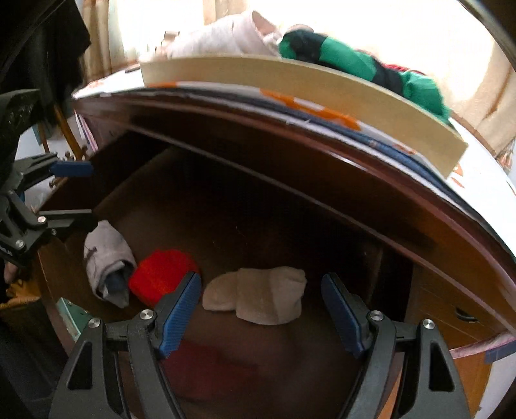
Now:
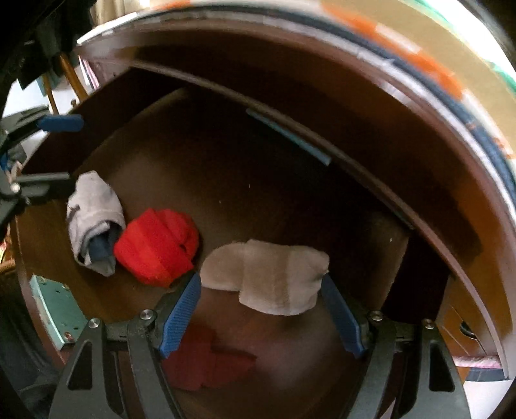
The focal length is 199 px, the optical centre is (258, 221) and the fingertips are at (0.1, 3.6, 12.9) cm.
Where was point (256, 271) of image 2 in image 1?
[247, 289]
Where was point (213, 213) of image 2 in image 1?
[209, 251]
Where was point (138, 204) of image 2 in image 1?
[145, 248]
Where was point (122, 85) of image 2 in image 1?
[121, 146]
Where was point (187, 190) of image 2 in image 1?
[186, 233]
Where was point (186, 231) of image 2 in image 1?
[188, 265]
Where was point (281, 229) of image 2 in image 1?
[265, 258]
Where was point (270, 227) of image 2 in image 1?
[256, 257]
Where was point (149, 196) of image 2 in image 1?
[154, 241]
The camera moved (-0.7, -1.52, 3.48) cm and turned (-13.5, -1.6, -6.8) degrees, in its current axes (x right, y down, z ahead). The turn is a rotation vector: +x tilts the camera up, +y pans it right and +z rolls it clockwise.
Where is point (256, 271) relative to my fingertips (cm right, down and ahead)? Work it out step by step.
In image 1: (247, 289)
Lens distortion: too large to triangulate
Estimated depth: about 13.1 cm
Right of the camera = (x - centre x) * depth / focal length = (256 - 258) * 13.1 / 199 = -0.1 cm
Down from the camera = (y - centre y) * depth / focal length = (271 - 221) * 13.1 / 199 = 3.3 cm
Offset = (right, down, depth) - fingertips = (-0.1, 3.3, 13.1) - (0.1, 3.6, 12.9) = (-0.2, -0.3, 0.2) cm
Between the fingers? yes
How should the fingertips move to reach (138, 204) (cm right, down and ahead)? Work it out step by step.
In image 1: (145, 248)
Lens distortion: too large to triangulate
Estimated depth: about 16.0 cm
Right of the camera: about -11.1 cm
Down from the camera: about -1.6 cm
Offset = (right, down, depth) - fingertips = (-11.1, -1.6, 16.0) - (0.1, 3.6, 12.9) = (-11.2, -5.2, 3.1) cm
Between the fingers? no
